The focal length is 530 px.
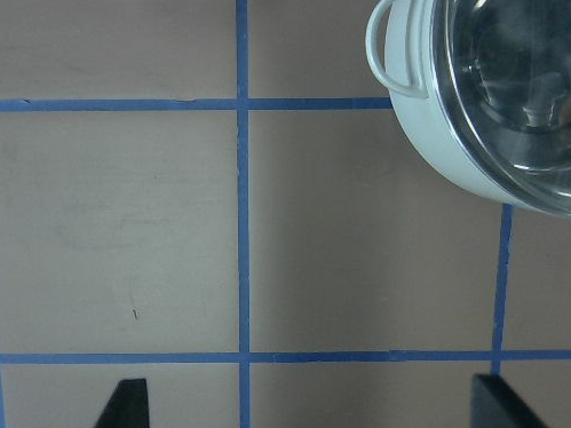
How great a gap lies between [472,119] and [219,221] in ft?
0.771

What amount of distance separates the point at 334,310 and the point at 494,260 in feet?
0.507

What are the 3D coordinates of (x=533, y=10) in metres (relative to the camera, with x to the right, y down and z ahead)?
(0.193, -0.158, 0.413)

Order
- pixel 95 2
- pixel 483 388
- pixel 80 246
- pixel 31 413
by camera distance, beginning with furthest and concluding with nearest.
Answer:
pixel 31 413 > pixel 80 246 > pixel 95 2 > pixel 483 388

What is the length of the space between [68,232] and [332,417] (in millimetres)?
306

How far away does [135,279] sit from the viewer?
488mm

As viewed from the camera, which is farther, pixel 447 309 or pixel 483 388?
pixel 447 309

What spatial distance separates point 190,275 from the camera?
48.9 cm

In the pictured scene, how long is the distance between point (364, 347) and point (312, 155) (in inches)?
7.46

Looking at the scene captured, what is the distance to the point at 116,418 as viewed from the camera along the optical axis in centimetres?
12.3

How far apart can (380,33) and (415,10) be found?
10.8cm

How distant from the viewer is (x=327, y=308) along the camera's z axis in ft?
1.641

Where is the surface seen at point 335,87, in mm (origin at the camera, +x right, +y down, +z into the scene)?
(44, -111, 461)

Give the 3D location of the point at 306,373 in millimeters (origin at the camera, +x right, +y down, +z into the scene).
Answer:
(19, 152, 512)

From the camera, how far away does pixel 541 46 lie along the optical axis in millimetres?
420

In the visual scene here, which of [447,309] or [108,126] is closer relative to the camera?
[108,126]

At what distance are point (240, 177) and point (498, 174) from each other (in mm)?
218

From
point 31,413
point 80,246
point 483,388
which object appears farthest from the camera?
point 31,413

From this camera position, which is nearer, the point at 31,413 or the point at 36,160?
the point at 36,160

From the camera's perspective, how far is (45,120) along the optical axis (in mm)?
457

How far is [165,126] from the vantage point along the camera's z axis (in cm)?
46.2

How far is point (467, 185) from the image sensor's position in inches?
15.26

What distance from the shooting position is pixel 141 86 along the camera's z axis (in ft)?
1.490
